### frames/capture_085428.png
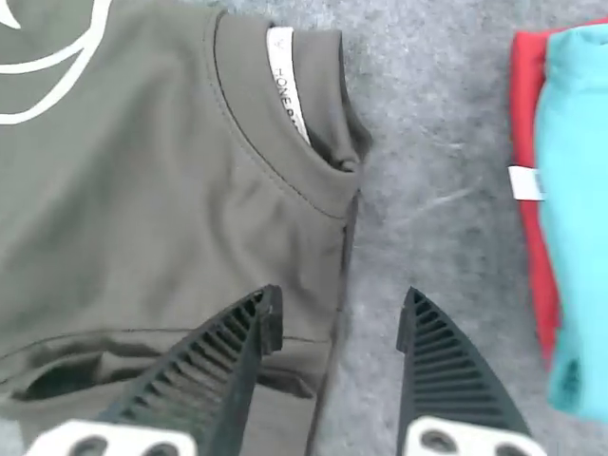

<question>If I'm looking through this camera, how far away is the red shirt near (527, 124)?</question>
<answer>~18.2 centimeters</answer>
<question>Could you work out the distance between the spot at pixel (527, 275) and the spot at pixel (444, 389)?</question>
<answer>~13.5 centimeters</answer>
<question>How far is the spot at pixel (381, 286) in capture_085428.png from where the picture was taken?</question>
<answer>~19.3 centimeters</answer>
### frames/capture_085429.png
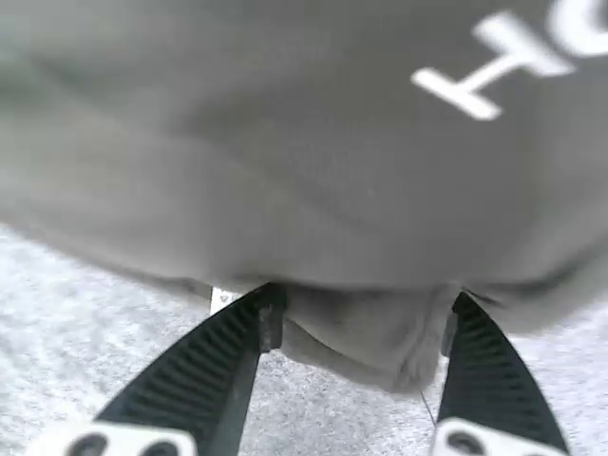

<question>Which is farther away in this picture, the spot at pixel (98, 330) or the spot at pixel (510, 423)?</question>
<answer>The spot at pixel (98, 330)</answer>
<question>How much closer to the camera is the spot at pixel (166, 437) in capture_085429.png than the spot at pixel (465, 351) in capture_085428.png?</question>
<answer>2.7 centimeters</answer>
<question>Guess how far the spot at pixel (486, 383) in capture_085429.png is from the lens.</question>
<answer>~8.8 centimeters</answer>
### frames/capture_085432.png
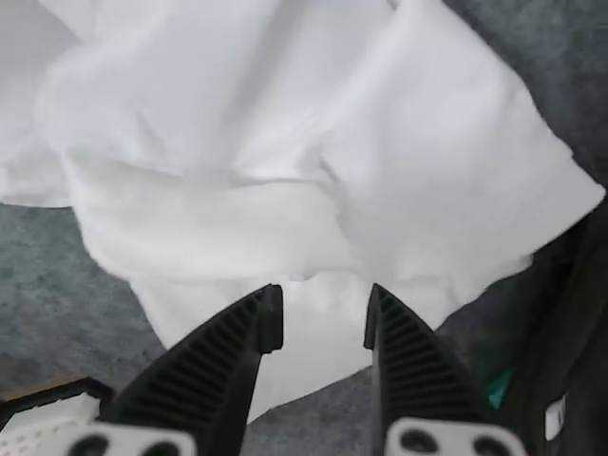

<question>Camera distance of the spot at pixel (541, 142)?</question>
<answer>~15.0 centimeters</answer>
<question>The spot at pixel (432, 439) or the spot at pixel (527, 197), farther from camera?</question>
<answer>The spot at pixel (527, 197)</answer>
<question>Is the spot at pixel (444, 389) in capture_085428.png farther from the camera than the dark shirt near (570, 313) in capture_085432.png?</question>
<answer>Nope</answer>
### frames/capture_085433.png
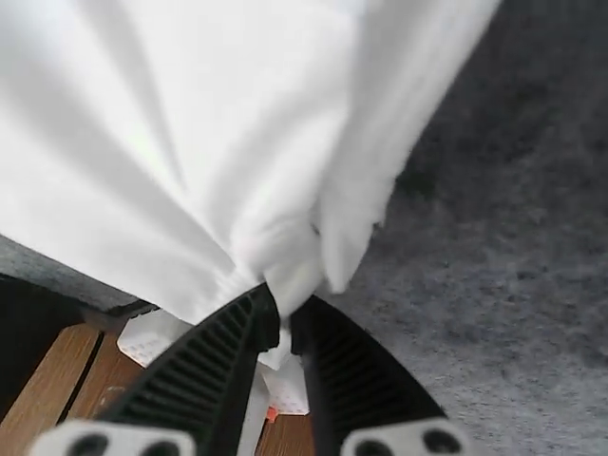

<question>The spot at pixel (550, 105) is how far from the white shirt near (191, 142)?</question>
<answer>~7.7 centimeters</answer>
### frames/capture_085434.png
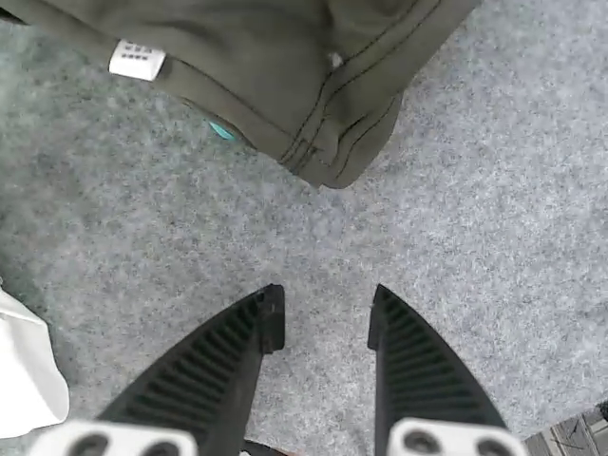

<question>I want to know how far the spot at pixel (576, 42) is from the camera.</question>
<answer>~19.2 centimeters</answer>
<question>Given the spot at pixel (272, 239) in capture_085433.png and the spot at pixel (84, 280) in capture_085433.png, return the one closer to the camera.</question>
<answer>The spot at pixel (272, 239) in capture_085433.png</answer>
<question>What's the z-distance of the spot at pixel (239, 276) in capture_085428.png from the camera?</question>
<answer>~18.6 centimeters</answer>
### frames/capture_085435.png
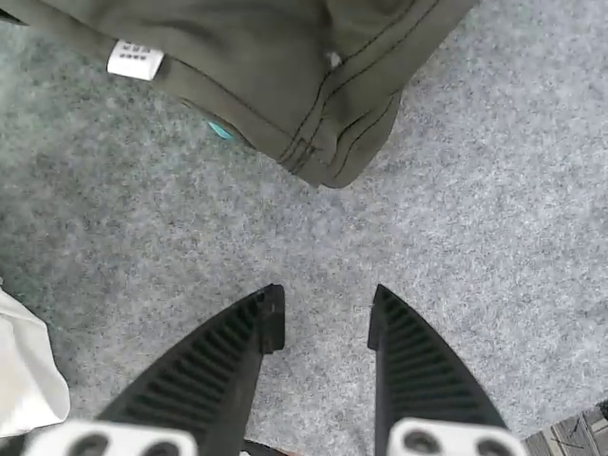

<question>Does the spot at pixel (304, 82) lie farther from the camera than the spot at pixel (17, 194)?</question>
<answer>Nope</answer>
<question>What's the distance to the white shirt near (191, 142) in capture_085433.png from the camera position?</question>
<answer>~10.5 centimeters</answer>
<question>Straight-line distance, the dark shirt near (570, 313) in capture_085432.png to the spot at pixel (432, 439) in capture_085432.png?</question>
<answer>~11.5 centimeters</answer>
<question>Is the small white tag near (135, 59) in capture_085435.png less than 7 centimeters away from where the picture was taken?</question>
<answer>Nope</answer>
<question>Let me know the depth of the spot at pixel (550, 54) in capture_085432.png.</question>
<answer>~15.5 centimeters</answer>
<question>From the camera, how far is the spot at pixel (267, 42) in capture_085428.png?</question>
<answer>~18.4 centimeters</answer>
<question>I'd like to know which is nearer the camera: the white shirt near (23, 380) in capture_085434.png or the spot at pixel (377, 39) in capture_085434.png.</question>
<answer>The spot at pixel (377, 39) in capture_085434.png</answer>
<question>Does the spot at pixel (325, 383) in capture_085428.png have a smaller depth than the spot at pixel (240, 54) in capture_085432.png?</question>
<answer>Nope</answer>
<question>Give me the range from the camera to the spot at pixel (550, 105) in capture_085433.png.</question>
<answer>~7.8 centimeters</answer>
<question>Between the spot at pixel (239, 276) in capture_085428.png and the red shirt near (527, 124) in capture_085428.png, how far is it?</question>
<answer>~13.8 centimeters</answer>
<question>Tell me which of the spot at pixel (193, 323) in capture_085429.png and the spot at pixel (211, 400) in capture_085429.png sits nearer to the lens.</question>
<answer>The spot at pixel (211, 400) in capture_085429.png</answer>
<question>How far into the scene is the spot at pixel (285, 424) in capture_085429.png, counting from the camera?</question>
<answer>~23.1 centimeters</answer>
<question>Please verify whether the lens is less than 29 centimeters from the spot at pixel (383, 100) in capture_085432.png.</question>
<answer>Yep</answer>
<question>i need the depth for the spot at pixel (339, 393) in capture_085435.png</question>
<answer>~22.9 centimeters</answer>
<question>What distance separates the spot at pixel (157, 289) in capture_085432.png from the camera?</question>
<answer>~19.6 centimeters</answer>
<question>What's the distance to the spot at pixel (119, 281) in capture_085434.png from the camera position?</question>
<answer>~20.7 centimeters</answer>
